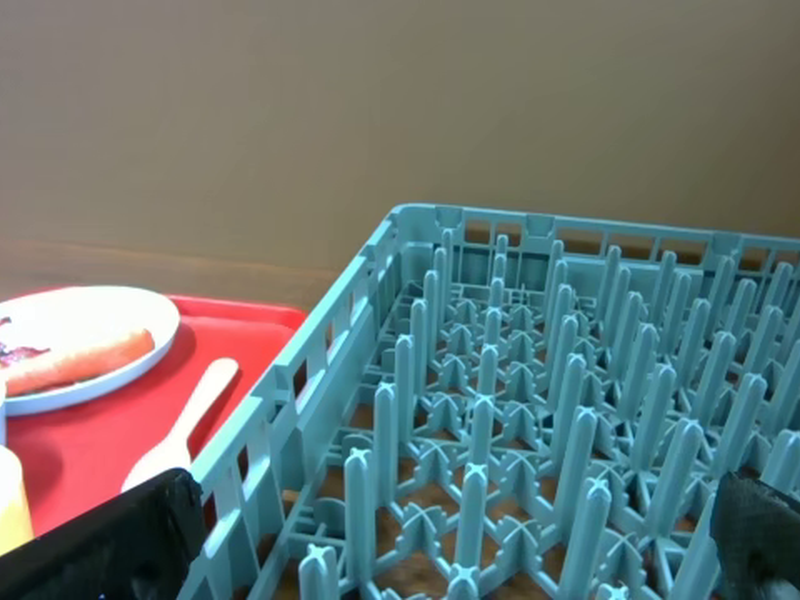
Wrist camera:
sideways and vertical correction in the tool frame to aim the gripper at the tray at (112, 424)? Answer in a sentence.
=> Go 241 millimeters left and 164 millimeters down.
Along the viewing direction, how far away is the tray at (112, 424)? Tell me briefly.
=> Maybe 374 millimeters.
